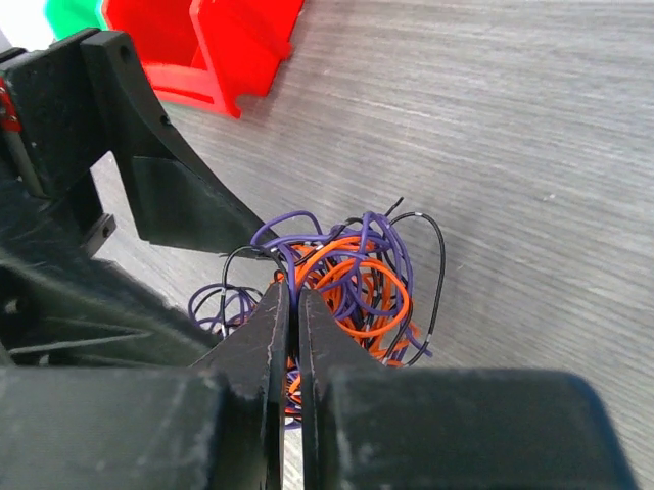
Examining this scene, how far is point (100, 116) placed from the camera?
0.18 metres

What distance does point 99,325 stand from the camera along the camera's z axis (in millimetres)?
148

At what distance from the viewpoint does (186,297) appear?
0.31 metres

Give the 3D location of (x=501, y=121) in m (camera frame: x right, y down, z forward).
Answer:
(0.082, -0.058, 0.213)

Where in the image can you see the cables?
[359,277]

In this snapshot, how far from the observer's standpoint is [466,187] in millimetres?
217

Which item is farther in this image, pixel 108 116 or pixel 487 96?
pixel 487 96

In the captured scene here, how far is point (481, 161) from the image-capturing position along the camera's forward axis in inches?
8.47

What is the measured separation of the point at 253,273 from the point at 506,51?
7.30 inches

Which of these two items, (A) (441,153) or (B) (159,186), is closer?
(B) (159,186)

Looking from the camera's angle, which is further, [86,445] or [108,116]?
[108,116]

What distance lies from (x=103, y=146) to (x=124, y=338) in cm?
9.0

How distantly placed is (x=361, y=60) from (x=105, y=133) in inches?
6.08

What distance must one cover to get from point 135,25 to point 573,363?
1.131ft

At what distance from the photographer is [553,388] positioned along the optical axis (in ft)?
0.11

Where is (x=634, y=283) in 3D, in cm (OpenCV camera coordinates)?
(11.7, 1.5, 17.3)

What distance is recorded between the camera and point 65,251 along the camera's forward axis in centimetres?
13.3

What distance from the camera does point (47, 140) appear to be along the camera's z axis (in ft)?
0.51
